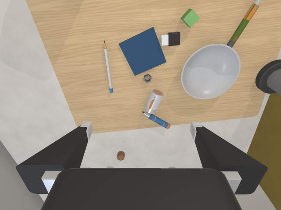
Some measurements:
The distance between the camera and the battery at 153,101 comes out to 44.2cm.
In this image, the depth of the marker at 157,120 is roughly 49.6cm.
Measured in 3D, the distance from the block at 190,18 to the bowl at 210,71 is 15.0cm.
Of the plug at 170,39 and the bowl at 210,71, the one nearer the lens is the plug.
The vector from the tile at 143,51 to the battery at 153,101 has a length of 13.0cm.
